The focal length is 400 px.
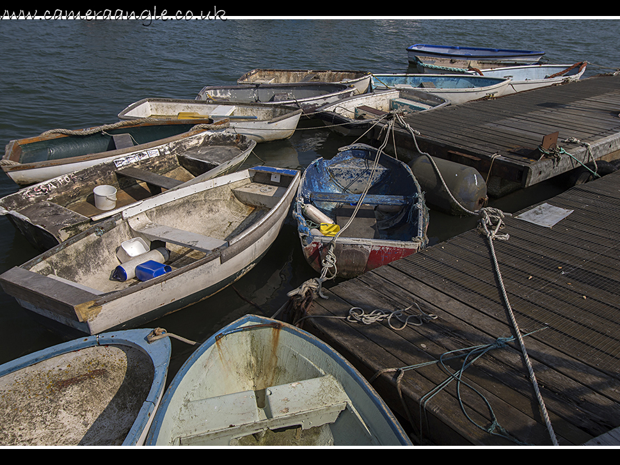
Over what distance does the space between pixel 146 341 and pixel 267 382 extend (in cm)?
128

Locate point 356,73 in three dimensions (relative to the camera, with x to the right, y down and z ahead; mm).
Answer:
(1718, -5953, 14883)

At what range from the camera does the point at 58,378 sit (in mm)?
3766

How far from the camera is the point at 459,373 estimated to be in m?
3.71

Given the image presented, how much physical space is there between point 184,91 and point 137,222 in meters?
11.9

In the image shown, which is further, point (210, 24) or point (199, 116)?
point (210, 24)

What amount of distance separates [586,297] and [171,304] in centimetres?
509

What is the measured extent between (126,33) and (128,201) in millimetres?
21241

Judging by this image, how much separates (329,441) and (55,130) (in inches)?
338

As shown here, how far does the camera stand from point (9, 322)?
5.60 m

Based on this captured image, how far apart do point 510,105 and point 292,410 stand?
454 inches

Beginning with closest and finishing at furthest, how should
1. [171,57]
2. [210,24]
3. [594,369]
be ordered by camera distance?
[594,369] → [171,57] → [210,24]

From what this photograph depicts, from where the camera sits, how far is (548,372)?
3.70m

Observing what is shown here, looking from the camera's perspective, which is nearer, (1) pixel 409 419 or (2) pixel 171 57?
(1) pixel 409 419

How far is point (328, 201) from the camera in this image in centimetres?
751

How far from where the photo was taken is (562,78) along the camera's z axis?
14.6 metres

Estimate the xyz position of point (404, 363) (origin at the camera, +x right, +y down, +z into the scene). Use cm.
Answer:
(92, 128, 389)

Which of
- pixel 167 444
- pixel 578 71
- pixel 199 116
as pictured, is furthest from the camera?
pixel 578 71

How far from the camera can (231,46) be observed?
23350 millimetres

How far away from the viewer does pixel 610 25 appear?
33351mm

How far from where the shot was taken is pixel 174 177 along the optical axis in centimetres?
854

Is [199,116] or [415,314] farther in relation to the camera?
[199,116]

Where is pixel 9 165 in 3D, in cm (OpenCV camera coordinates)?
(-537, -119, 707)
